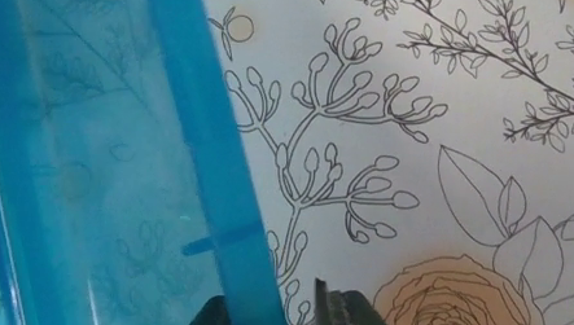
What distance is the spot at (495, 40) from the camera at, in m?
0.132 meters
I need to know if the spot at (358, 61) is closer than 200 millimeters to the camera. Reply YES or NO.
YES
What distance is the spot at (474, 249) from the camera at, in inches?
5.1 inches
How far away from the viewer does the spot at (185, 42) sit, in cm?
13.4 centimeters
